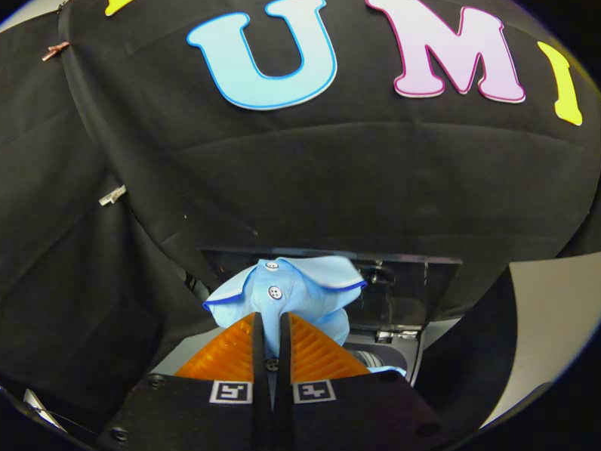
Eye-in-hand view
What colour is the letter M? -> White with a pink edge
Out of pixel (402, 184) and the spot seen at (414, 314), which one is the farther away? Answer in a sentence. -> When pixel (402, 184) and the spot seen at (414, 314) are compared by camera distance, the farther is pixel (402, 184).
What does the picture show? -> A gripper with orange fingers holds a light blue buttoned cloth in front of a black fabric backdrop with colourful letters on it.
